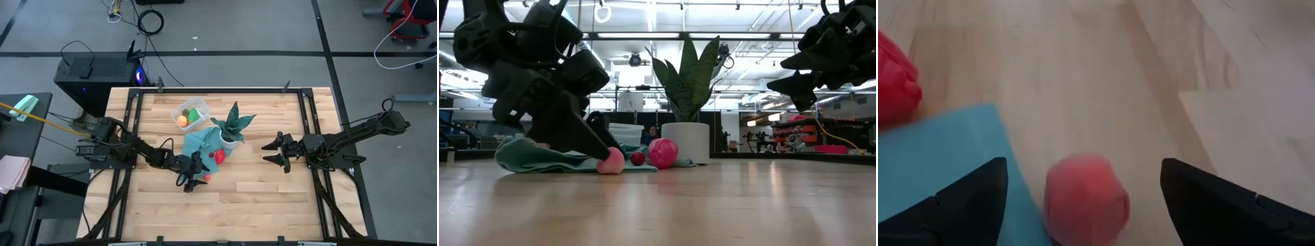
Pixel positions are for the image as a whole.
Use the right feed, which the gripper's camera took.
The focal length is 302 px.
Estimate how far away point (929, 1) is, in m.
0.191
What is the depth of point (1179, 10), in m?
0.209
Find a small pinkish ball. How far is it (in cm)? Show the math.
Position in the image: (1086, 203)
Opposite edges: (1044, 203), (1129, 203)
Span in the image = 1129 - 1044 = 85 px
Actual span ≈ 2.9 cm
Distance = focal length * actual span / span in the image = 302 * 2.9 / 85 = 10.3 cm
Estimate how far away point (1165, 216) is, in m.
0.127
